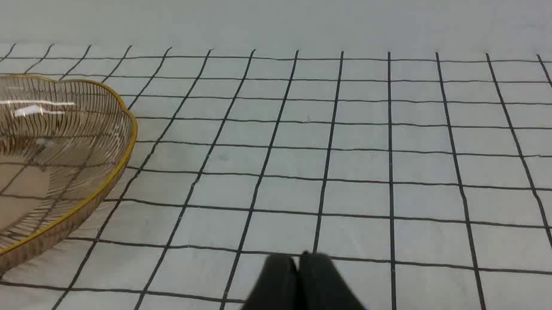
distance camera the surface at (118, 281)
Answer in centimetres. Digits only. 33.1
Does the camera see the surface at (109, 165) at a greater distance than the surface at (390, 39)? no
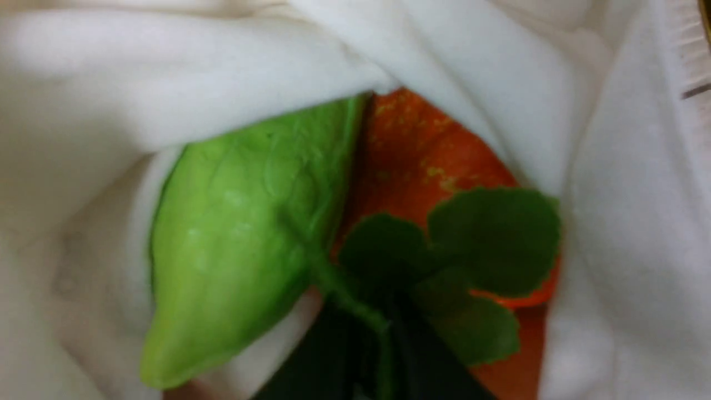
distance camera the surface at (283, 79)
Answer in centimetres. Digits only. 10.3
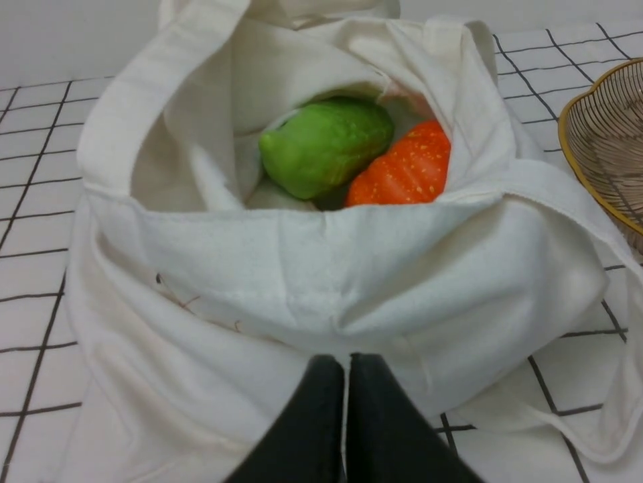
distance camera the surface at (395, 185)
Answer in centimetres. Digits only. 28.7
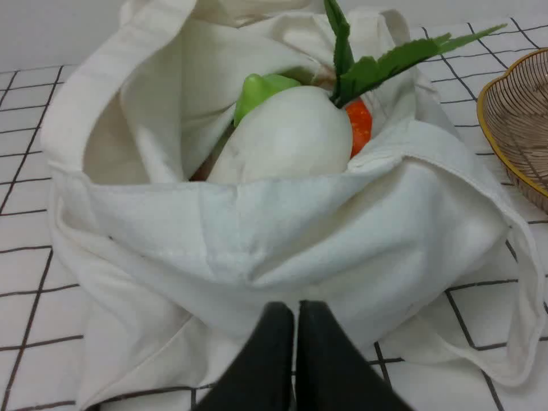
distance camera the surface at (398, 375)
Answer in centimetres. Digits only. 25.3
